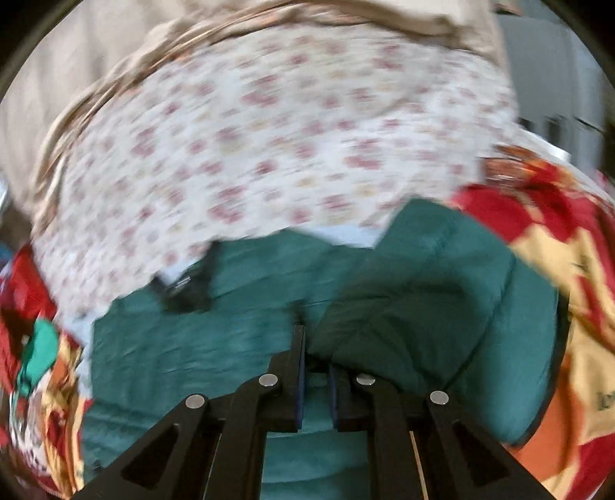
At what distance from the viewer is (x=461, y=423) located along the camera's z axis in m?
0.05

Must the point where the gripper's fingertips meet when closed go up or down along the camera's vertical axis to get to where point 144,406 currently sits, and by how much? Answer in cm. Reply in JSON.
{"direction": "down", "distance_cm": 15.2}

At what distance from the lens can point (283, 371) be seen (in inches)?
3.31

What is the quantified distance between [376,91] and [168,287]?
523 millimetres

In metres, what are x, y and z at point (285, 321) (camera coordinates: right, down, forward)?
(-0.028, 0.057, 0.274)

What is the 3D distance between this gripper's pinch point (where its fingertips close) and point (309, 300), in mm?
143

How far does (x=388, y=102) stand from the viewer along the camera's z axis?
35.6 centimetres

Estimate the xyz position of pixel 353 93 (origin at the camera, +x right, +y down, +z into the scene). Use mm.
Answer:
(81, -333, 344)

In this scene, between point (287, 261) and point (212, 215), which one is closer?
point (287, 261)

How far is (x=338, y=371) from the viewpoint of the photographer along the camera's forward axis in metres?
0.09

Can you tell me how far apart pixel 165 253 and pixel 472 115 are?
70.7 cm

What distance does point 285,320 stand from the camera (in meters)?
0.28

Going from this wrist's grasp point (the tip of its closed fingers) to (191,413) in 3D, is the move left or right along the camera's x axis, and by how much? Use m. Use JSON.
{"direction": "left", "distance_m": 0.037}

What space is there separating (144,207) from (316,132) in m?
0.37

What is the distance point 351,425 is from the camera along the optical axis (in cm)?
6.5

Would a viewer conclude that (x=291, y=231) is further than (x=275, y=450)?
Yes

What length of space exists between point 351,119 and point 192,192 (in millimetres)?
324

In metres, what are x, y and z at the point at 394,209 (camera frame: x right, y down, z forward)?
(0.146, -0.109, 0.383)

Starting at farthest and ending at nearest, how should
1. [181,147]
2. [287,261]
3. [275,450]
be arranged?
[181,147], [287,261], [275,450]

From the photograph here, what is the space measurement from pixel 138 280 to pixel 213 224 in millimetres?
220

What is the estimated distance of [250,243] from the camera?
34.7 centimetres

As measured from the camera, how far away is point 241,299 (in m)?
0.31

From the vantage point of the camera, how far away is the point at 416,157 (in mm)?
366

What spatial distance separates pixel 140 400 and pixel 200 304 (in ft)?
0.59

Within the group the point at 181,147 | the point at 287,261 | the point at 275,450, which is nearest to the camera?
the point at 275,450

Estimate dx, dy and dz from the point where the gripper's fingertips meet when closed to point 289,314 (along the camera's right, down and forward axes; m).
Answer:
(-0.025, 0.013, 0.148)
